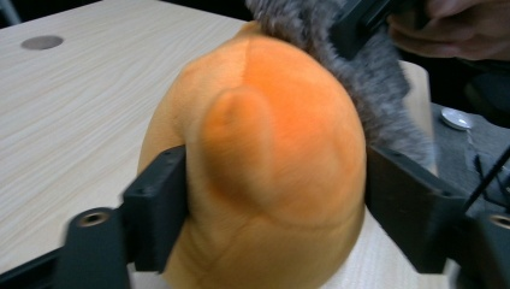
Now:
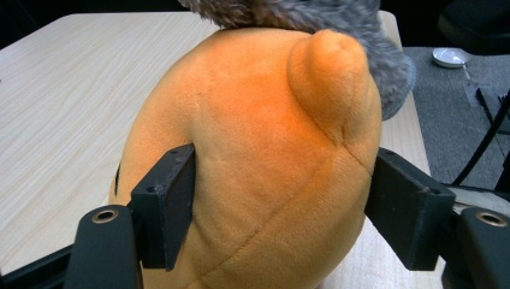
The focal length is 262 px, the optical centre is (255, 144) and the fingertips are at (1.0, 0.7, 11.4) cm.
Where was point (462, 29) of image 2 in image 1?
[485, 99]
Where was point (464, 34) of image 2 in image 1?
[485, 104]
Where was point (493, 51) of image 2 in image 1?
[507, 124]
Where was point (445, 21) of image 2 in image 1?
[473, 89]
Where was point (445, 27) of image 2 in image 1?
[471, 94]
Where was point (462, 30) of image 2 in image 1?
[485, 100]
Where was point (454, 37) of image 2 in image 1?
[477, 105]
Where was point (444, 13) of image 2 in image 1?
[473, 83]
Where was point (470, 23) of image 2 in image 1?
[494, 96]
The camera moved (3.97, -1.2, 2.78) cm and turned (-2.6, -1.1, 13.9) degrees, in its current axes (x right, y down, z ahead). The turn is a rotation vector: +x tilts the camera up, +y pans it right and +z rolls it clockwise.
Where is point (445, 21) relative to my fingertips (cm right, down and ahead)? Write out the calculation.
Same point in image 1: (473, 89)
Lens distortion: small
Without the rotation = (473, 89) rotated by (2.6, 1.1, -13.9) degrees = (463, 22)
Disparity in x = 463 - 445 = 18 px
Pixels from centre = 463 - 255 = 208 px
Depth = (focal length · move right - pixels from centre · move ahead) / disparity = (262 · 3.97 - 208 · 2.78) / 18 = (1040.14 - 578.24) / 18 = 461.9 / 18 = 25.7 cm
Right of the camera ≈ 18.9 cm
Down from the camera ≈ -12.3 cm
Offset = (right, down, depth) - fingertips = (18.9, -12.3, 25.7) - (1.0, 0.7, 11.4) = (17.9, -13.0, 14.3) cm
Between the fingers? no
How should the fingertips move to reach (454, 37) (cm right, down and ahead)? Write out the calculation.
Same point in image 1: (477, 105)
Lens distortion: small
Without the rotation = (477, 105) rotated by (2.6, 1.1, -13.9) degrees = (471, 38)
Disparity in x = 471 - 454 = 17 px
Pixels from centre = 471 - 255 = 216 px
Depth = (focal length · move right - pixels from centre · move ahead) / disparity = (262 · 3.97 - 216 · 2.78) / 17 = (1040.14 - 600.48) / 17 = 439.66 / 17 = 25.9 cm
Right of the camera ≈ 19.9 cm
Down from the camera ≈ -10.7 cm
Offset = (right, down, depth) - fingertips = (19.9, -10.7, 25.9) - (1.0, 0.7, 11.4) = (18.9, -11.4, 14.5) cm
Between the fingers? no
